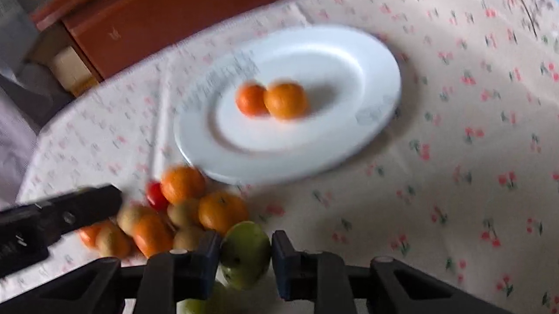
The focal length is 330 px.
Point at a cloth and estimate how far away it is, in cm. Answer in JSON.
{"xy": [477, 185], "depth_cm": 16.6}
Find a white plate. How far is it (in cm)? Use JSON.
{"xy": [348, 73], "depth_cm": 27.5}
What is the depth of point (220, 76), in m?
0.34
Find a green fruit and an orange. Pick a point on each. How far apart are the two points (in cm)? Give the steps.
Green fruit: pixel (246, 250), depth ≈ 13.5 cm
Orange: pixel (285, 99), depth ≈ 24.8 cm
Difference in the image plane ≈ 9.2 cm
Depth difference = 24.8 - 13.5 = 11.3 cm
Total distance = √(difference in the image plane² + depth difference²) = √(9.2² + 11.3²) = 14.6 cm
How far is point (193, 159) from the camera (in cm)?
26.2
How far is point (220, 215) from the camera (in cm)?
20.5
